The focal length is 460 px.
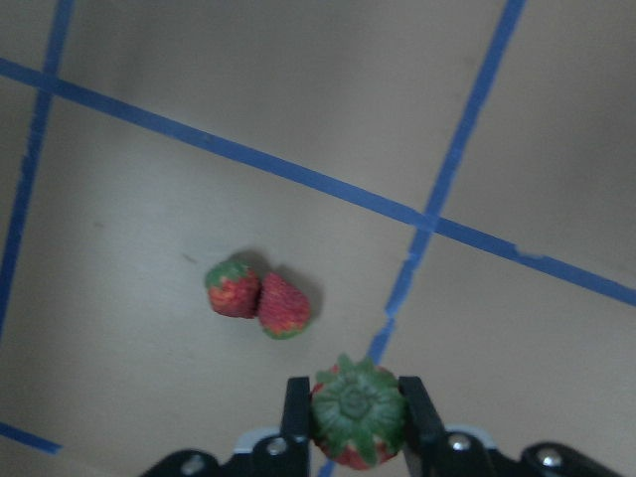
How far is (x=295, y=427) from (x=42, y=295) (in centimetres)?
24.2

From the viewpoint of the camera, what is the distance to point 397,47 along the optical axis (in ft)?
0.834

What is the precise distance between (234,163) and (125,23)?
99mm

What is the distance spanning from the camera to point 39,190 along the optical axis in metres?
0.282

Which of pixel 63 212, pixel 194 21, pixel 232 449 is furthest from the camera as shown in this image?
pixel 232 449

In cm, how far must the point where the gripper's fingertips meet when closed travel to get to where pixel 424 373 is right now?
14.2

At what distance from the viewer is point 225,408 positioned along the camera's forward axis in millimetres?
302

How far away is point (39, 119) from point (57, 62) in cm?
3.6

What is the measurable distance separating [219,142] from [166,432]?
0.638ft

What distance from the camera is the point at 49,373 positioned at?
30.5 centimetres

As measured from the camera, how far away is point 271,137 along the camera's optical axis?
0.267 meters

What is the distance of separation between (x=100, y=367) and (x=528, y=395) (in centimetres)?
27.4

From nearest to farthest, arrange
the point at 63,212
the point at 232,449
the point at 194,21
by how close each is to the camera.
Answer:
1. the point at 194,21
2. the point at 63,212
3. the point at 232,449

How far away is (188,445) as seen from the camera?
1.012 ft

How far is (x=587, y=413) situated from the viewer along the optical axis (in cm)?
28.7

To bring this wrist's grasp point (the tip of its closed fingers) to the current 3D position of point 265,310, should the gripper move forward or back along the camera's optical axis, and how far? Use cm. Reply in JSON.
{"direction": "forward", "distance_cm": 10.1}

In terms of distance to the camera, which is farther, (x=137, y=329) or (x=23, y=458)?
(x=23, y=458)

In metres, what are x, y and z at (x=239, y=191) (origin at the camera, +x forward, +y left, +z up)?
(0.274, 0.047, 0.029)

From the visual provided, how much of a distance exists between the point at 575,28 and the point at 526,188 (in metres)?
0.088

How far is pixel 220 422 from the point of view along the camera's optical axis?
0.997 feet

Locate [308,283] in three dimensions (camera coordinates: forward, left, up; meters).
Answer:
(0.283, 0.007, -0.027)

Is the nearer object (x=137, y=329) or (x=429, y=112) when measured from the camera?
(x=429, y=112)

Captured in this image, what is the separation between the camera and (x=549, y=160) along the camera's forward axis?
0.855 ft

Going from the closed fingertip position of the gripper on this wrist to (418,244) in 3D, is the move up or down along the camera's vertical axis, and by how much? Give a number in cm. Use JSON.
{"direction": "up", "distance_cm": 5.5}

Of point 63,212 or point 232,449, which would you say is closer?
point 63,212

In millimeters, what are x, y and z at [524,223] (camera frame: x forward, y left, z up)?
(268, -119, 10)

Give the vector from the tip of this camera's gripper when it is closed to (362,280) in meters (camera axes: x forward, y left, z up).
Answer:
(0.120, -0.014, 0.033)
